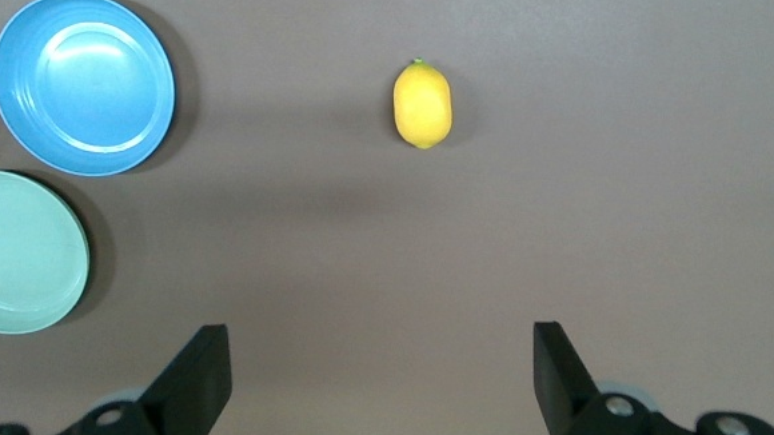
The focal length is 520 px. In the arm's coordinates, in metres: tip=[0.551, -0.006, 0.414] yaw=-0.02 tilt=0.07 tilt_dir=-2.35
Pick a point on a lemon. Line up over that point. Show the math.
Lemon: at (421, 90)
Going straight down, the gripper lands at: (420, 140)
Gap right in the image ≈ 0.001 m
Gap up in the image ≈ 0.051 m
Image right, in the arm's axes = (cos(yaw), sin(yaw)) = (cos(-0.02), sin(-0.02)) = (1.000, -0.020)
Image up, in the arm's axes = (-sin(yaw), cos(yaw)) = (0.020, 1.000)
Move = gap right · image right + gap up · image up = 0.001 · (1.000, -0.020) + 0.051 · (0.020, 1.000) = (0.002, 0.051) m
New position = tip + move = (0.551, -0.006) + (0.002, 0.051) = (0.553, 0.045) m
Length of the move = √(0.002² + 0.051²) = 0.051 m
Lined up to begin with (within 0.02 m)? 0.051 ≥ 0.02, so no
